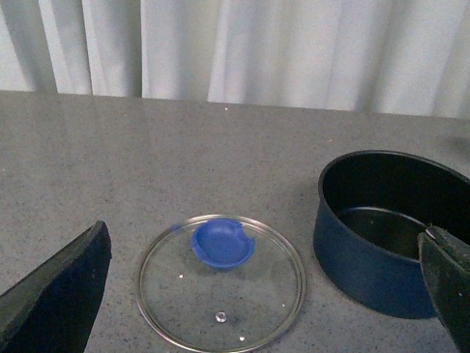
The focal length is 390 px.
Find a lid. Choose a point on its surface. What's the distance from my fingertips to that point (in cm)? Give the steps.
Where the fingertips would meet: pixel (259, 238), depth: about 10.2 cm
Lid: pixel (220, 285), depth: about 37.9 cm
Ahead = object depth - fingertip depth = 37.9 - 10.2 = 27.7 cm
Right of the fingertips: about -1.3 cm
Down from the fingertips: about 10.5 cm
Straight-line distance = sqrt(ahead^2 + right^2 + down^2) = sqrt(27.7^2 + (-1.3)^2 + 10.5^2) = 29.7 cm
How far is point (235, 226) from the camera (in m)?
0.37
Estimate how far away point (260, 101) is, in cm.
75.6
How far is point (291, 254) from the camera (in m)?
0.41
